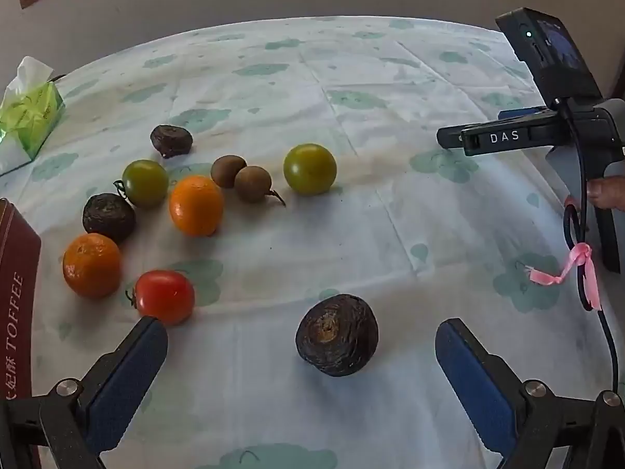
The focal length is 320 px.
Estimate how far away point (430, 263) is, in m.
0.20
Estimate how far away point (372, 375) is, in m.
0.15
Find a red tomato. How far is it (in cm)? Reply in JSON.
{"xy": [164, 295], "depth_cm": 16.8}
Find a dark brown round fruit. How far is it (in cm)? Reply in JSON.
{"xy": [170, 140], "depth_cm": 28.5}
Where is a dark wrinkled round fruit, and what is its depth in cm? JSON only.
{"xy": [338, 334], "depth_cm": 14.5}
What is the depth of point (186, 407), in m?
0.15
